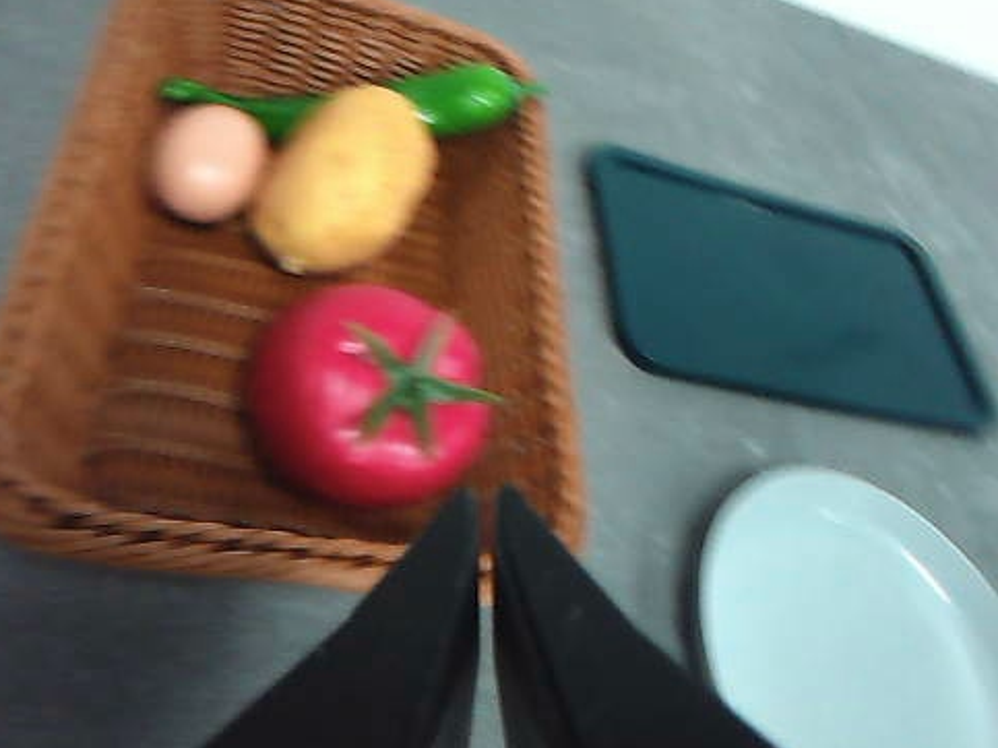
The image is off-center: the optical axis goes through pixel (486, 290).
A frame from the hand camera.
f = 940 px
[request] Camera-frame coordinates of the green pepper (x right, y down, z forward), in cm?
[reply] [-2.5, -9.0, 44.0]
